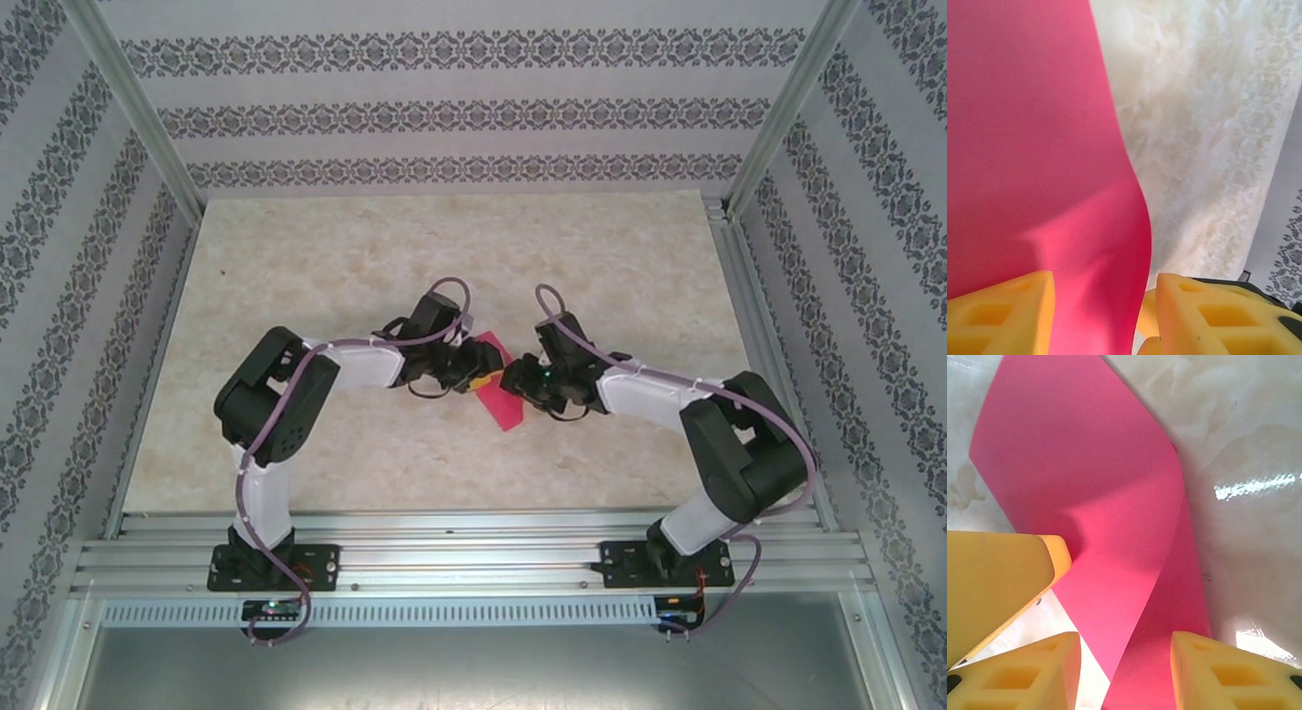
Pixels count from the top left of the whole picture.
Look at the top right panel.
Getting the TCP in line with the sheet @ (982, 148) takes 3.2 centimetres left and 4.7 centimetres up.
